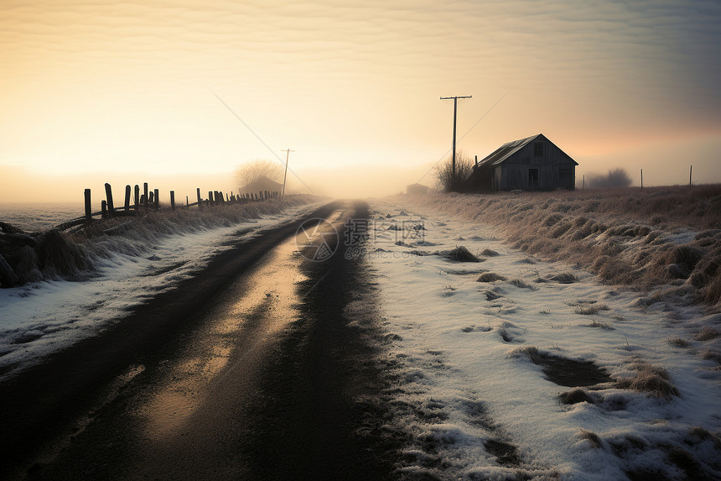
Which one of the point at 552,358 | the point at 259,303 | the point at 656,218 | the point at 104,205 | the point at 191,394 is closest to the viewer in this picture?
the point at 191,394

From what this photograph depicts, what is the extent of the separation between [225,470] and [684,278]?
25.3 feet

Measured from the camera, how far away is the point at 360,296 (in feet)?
25.3

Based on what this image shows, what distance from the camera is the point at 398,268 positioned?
10336 mm

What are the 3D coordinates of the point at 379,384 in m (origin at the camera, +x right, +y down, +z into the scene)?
(0.20, 1.52, 4.18)

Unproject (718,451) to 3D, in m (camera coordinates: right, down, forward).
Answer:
(2.72, 1.60, 3.02)

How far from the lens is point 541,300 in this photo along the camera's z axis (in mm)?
7289

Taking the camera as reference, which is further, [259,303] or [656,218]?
[656,218]

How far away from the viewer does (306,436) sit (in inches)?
129

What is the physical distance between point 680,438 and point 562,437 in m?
0.91

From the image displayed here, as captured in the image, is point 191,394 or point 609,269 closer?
point 191,394

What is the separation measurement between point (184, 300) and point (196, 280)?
5.46ft

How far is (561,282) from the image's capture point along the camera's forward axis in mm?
8391

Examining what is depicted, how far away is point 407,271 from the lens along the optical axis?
9859 millimetres

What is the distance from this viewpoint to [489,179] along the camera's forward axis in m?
43.2

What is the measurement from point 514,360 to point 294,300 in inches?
163

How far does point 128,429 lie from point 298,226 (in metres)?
18.5

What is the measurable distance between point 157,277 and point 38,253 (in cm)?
244

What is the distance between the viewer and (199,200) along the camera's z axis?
2519 cm

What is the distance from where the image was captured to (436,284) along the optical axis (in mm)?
8523

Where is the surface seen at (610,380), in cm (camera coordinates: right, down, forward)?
(265, 148, 420)

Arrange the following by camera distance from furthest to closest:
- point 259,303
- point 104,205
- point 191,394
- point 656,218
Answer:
point 104,205
point 656,218
point 259,303
point 191,394
